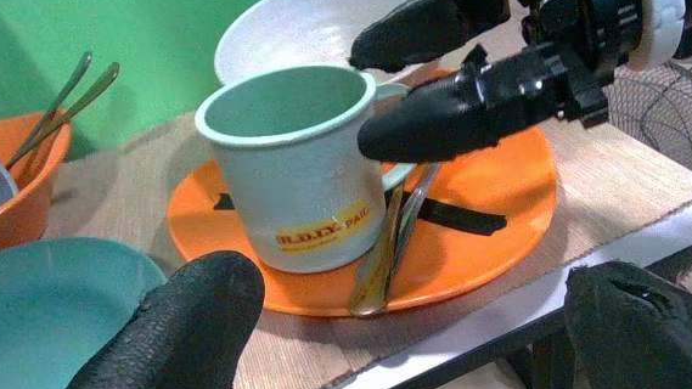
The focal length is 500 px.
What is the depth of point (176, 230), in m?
0.286
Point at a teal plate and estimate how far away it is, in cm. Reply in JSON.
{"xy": [60, 297], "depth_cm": 26.6}
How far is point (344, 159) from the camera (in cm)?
21.1
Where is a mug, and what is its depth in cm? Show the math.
Position in the image: (292, 103)
Edges: (284, 68), (368, 248)
Size in the image = sqrt((368 - 284)^2 + (248 - 68)^2) = 199 px
True size ≈ 10.0 cm
Depth = focal length * true size / size in the image = 500 * 10.0 / 199 = 25.1 cm
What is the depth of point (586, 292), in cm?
9.2
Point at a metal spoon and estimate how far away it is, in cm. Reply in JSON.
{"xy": [111, 72], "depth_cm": 33.0}
